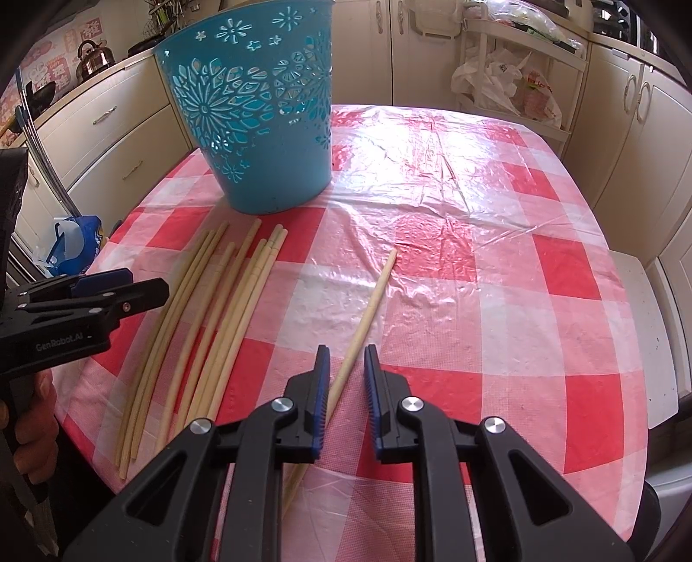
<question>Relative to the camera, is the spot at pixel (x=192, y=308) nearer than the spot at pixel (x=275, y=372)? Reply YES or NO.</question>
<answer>NO</answer>
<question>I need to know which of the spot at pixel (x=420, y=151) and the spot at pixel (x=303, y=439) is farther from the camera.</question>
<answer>Comparing the spot at pixel (x=303, y=439) and the spot at pixel (x=420, y=151), the more distant object is the spot at pixel (x=420, y=151).</answer>
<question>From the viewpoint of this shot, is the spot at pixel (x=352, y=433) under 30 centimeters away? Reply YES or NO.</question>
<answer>YES</answer>
